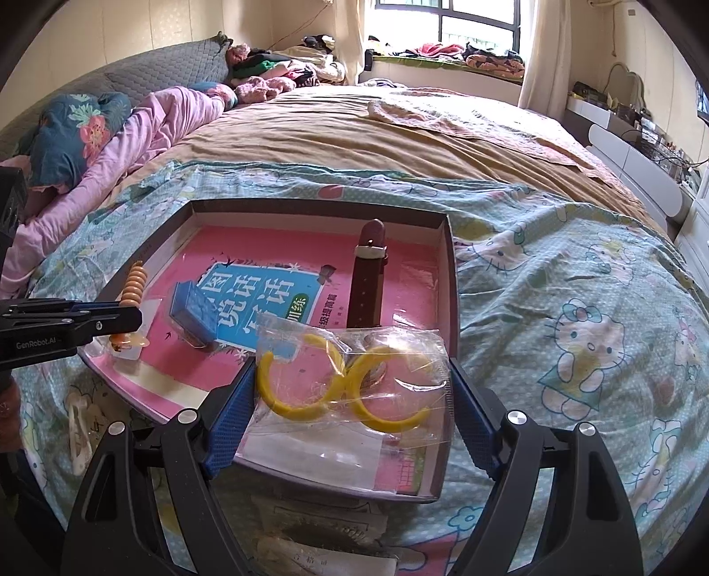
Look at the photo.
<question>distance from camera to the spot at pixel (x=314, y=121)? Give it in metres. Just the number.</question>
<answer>0.648</answer>
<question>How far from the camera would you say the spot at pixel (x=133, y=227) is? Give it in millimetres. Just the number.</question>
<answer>341</answer>
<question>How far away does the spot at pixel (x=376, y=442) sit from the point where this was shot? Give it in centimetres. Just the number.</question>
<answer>12.5</answer>
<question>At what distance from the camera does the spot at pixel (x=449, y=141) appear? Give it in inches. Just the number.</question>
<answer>19.4</answer>
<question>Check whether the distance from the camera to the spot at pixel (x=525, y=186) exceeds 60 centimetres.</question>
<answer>Nope</answer>
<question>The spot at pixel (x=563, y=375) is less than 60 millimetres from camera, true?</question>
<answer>Nope</answer>
